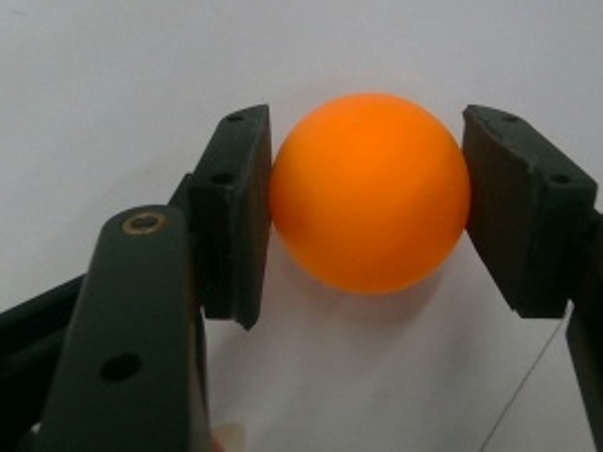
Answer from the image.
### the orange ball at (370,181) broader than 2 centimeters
yes

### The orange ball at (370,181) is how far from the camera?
About 7.7 centimeters from the camera.

